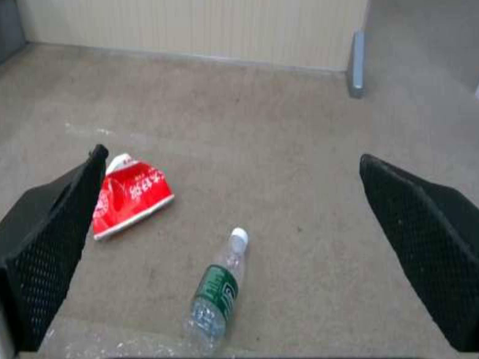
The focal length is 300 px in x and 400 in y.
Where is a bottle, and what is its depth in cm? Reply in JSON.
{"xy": [214, 301], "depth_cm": 41.7}
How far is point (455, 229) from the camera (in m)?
0.08
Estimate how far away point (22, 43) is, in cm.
113.7
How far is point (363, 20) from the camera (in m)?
0.96
